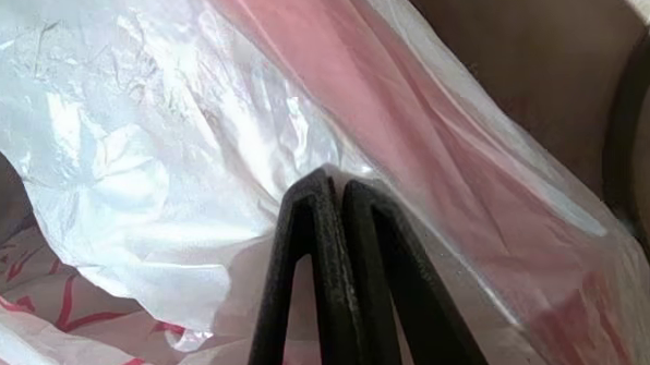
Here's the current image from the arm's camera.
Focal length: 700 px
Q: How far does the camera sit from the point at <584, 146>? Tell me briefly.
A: That's 36.1 cm.
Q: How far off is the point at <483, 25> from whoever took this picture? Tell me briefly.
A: About 36.3 cm.
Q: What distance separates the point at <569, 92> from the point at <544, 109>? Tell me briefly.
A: Around 1.4 cm.
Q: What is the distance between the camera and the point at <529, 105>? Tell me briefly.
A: Somewhere near 36.6 cm.
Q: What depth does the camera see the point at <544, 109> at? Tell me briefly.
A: The camera is 36.2 cm from the point at <544, 109>.
